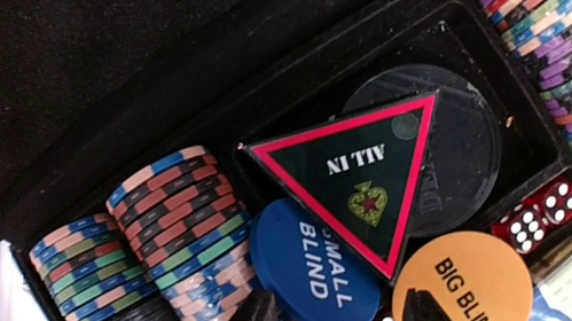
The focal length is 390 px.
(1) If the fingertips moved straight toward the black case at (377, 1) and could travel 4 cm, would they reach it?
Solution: no
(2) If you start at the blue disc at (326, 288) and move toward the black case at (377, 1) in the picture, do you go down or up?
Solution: up
